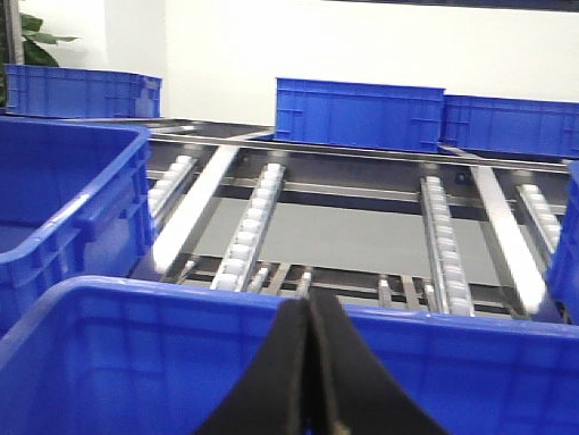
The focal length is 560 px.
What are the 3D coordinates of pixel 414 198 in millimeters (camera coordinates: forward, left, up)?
(1070, -241, 37)

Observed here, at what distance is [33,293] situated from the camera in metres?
0.502

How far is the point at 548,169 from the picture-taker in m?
1.039

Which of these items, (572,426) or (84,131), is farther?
(84,131)

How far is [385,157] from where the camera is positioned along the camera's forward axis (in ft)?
3.515

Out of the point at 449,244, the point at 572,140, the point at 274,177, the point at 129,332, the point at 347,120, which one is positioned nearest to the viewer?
the point at 129,332

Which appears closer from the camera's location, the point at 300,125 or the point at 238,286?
the point at 238,286

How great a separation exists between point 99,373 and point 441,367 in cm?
27.3

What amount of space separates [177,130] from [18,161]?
1.982 ft

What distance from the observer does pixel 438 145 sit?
142.1 centimetres

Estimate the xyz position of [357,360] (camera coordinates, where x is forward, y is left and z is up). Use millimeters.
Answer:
(87, -10, -22)

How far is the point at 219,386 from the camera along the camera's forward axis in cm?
46.4

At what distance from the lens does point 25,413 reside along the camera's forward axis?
0.391 metres

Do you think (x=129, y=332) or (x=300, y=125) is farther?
(x=300, y=125)

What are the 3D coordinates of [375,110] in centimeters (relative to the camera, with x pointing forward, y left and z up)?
(141.8, -22.0, 27.4)

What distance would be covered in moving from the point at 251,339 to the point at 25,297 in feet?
0.677

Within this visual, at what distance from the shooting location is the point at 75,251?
56.1cm

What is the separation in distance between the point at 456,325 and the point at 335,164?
0.703 metres

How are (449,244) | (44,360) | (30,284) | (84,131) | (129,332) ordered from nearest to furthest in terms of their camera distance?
(44,360) → (129,332) → (30,284) → (84,131) → (449,244)

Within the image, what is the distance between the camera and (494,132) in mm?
1716

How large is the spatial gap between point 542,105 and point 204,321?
1.557 meters

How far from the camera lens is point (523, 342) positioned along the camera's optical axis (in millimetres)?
404

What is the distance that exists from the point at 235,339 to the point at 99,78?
1546 mm
